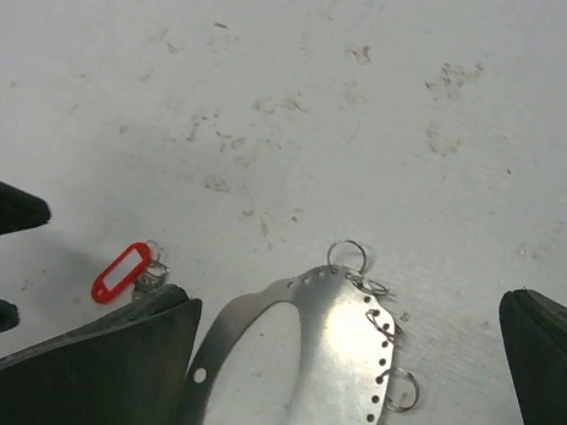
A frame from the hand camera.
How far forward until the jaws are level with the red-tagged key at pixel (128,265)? ~12.5 cm
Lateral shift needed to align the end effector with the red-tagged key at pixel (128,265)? left by 14.8 cm
